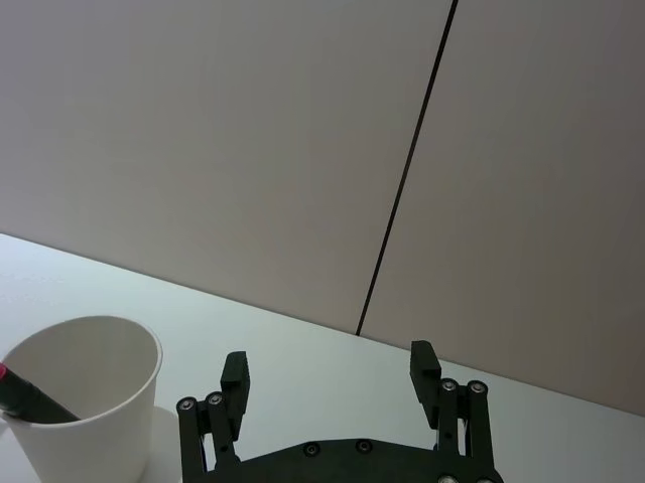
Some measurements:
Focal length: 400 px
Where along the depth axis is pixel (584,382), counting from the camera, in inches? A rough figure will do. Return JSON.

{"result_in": 16}

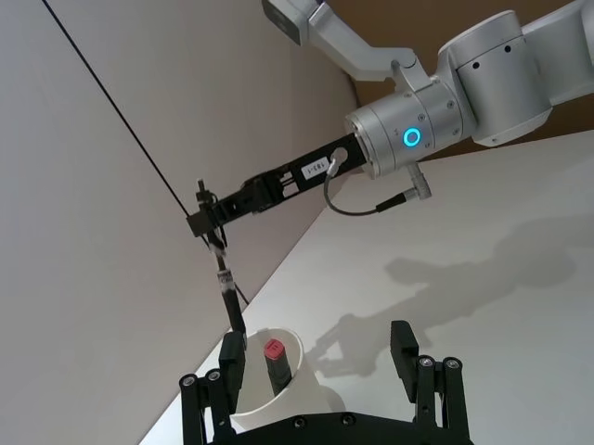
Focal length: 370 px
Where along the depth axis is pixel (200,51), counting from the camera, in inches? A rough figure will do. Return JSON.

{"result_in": 22}

